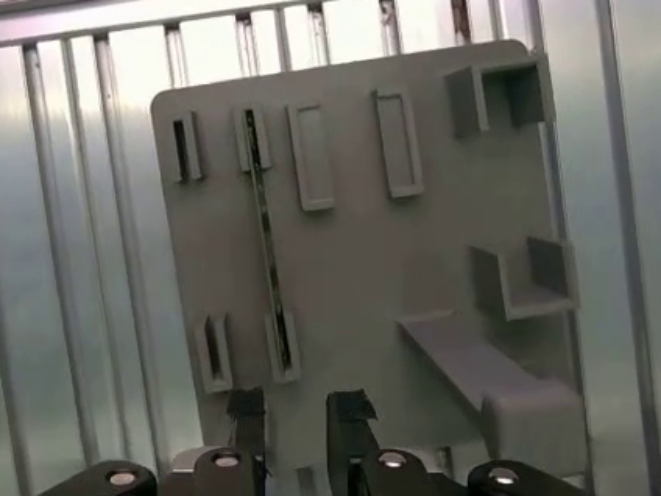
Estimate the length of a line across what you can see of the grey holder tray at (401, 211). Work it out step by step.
True span ~ 19.9 cm
Opposite edges: (183, 301), (570, 253)
Span in the image = sqrt((570 - 183)**2 + (301 - 253)**2) = 390 px
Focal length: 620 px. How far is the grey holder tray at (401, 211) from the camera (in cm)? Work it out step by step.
Depth = focal length * true span / span in the image = 620 * 19.9 / 390 = 31.6 cm
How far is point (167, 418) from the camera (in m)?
0.347
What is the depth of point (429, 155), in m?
0.334
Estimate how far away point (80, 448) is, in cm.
34.7
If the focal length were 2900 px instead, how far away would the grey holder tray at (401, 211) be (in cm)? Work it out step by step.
Depth = focal length * true span / span in the image = 2900 * 19.9 / 390 = 148.0 cm
